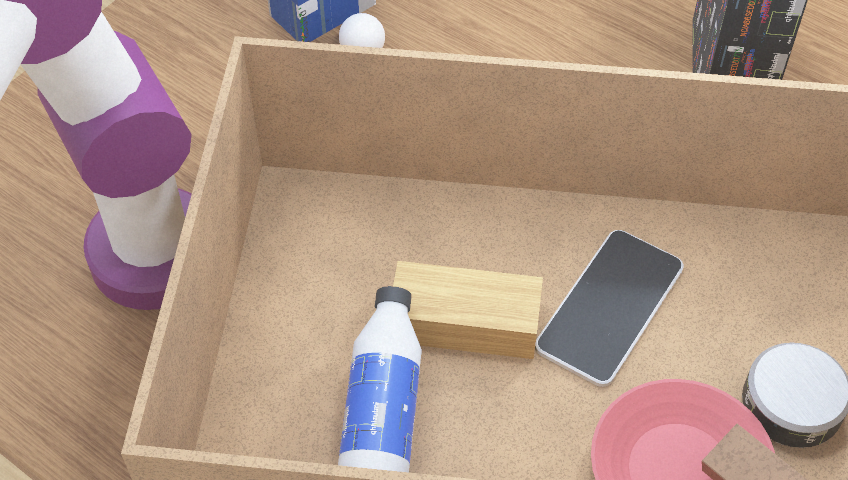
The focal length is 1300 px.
[request] Which sits further from the lens, the ball at 362,31 or the bottle at 382,388?
[reply] The ball
[request] Which sits further from the lens, the surface at 33,93 or the block at 472,308?
[reply] The surface at 33,93
[request] What distance separates the surface at 686,458 from the camera? Don't use digits.
[reply] One thousand seventy-two millimetres
[request] Work out how far the phone at 609,308 is from the camera's viewpoint. Don't use digits.
[reply] One thousand one hundred fifty-two millimetres
[request] What's the depth of the surface at 844,91 in this frame? Don't use digits.
[reply] One thousand eighty-nine millimetres
[request] Tell me how far into the scene the surface at 786,166 sits, measured from the camera. Don't use digits.
[reply] One thousand one hundred seventy-three millimetres
[request] What's the camera depth reading for the surface at 792,228? Don't use digits.
[reply] One thousand two hundred thirteen millimetres
[request] Camera distance of the surface at 529,151? Don't use digits.
[reply] One thousand one hundred ninety-six millimetres
